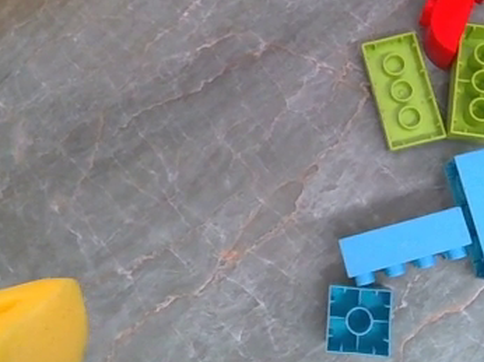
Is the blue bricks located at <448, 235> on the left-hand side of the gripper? no
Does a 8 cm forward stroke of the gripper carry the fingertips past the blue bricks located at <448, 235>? no
